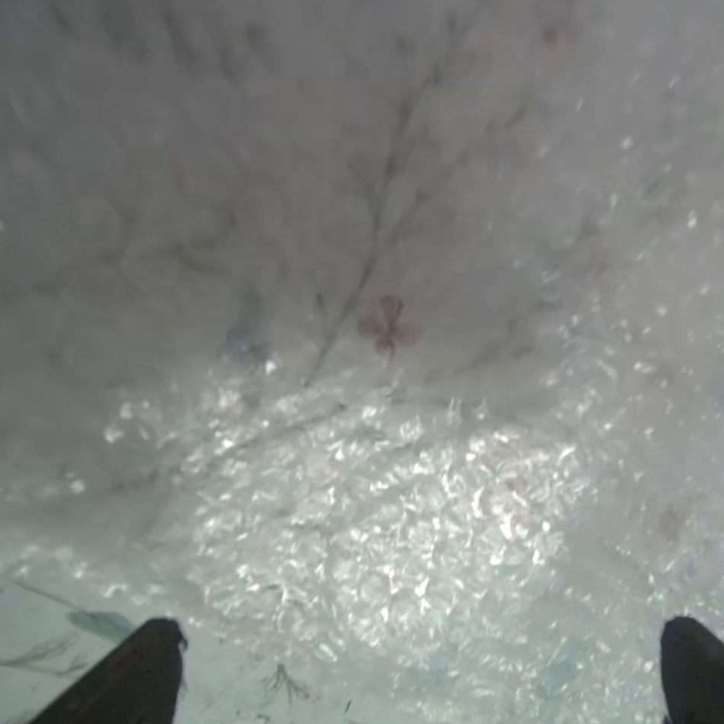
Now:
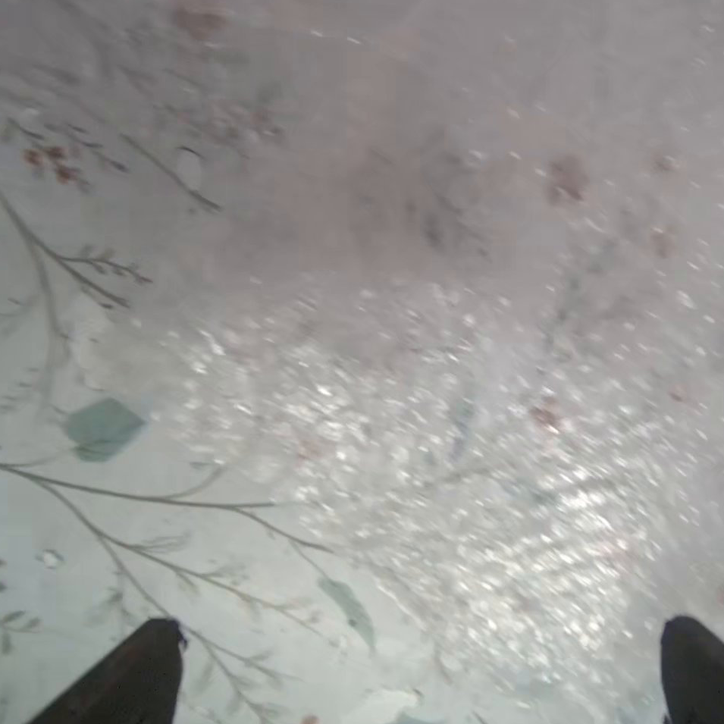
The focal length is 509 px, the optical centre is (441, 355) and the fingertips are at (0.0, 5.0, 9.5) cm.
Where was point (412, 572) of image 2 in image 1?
[220, 591]
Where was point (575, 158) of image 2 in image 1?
out of view
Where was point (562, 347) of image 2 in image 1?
[397, 223]
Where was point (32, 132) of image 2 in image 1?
out of view
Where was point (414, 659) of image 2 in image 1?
[249, 681]
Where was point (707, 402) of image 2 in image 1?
[631, 285]
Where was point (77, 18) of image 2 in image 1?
out of view
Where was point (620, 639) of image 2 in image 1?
[533, 610]
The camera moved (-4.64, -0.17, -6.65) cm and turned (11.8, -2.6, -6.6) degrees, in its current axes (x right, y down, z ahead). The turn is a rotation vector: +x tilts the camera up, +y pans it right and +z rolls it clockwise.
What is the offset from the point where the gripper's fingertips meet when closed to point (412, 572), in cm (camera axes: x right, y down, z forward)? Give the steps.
Same point in image 1: (220, 591)
Lens distortion: small
Without the rotation = (220, 591) rotated by (-11.8, 2.6, 6.6) degrees = (187, 696)
Parallax in x = 187 − 412 = -225 px
Pixels from centre = 187 − 441 = -254 px
Depth = (focal length × move right − pixels from centre × move ahead) / parallax = (509 × (-4.64) − (-254) × (-6.65)) / (-225) = (-2361.76 − 1689.1) / (-225) = -4050.86 / (-225) = 18.0 cm
Right of the camera ≈ -1.0 cm
Down from the camera ≈ 7.2 cm
Offset = (right, down, depth) − fingertips = (-1.0, 7.2, 18.0) − (0.0, 5.0, 9.5) = (-1.0, 2.2, 8.5) cm
Between the fingers? no
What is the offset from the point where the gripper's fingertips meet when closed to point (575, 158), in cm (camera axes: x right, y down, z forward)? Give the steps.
Same point in image 1: out of view, so can't triangulate
Estimated depth ≈ 17.4 cm
Right of the camera ≈ 4.6 cm
Down from the camera ≈ -6.4 cm
Offset = (right, down, depth) − fingertips = (4.6, -6.4, 17.4) − (0.0, 5.0, 9.5) = (4.6, -11.4, 7.9) cm
Between the fingers? no
